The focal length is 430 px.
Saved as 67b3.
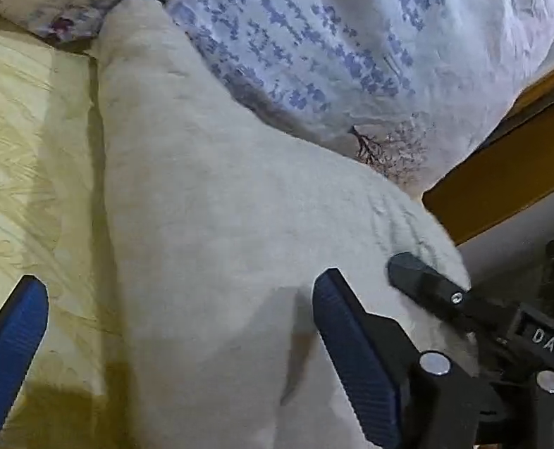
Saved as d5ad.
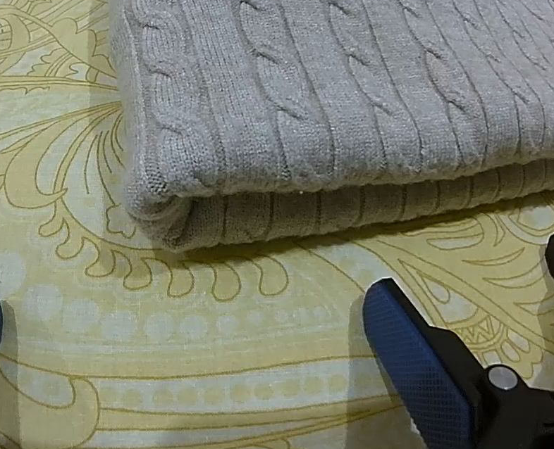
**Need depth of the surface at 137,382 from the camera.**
10.1 centimetres

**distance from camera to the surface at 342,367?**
11.3 centimetres

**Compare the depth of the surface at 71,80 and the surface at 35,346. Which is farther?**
The surface at 71,80

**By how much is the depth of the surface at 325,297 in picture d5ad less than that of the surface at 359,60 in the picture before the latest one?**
14.7 centimetres

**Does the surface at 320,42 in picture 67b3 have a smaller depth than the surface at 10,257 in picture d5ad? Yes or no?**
No

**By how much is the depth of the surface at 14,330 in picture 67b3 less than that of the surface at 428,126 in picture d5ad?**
3.2 centimetres

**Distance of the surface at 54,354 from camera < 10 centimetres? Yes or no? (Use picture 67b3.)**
No

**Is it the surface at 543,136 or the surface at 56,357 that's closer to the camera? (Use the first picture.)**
The surface at 56,357

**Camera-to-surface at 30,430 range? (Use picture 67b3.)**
11.9 centimetres

